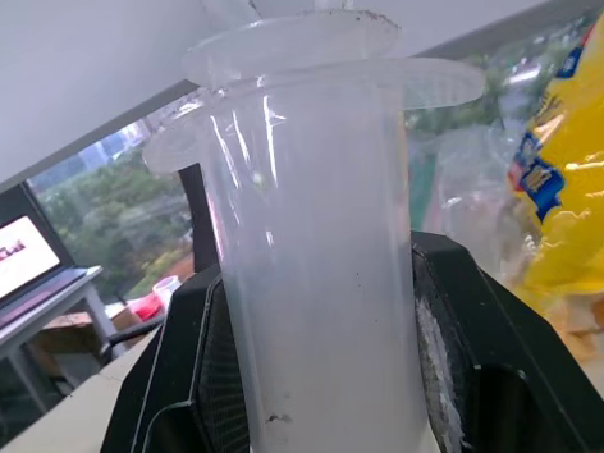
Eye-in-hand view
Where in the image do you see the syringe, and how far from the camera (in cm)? (312,289), 8 cm
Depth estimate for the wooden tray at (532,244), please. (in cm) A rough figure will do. not in this picture
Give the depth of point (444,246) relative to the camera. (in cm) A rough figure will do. 8
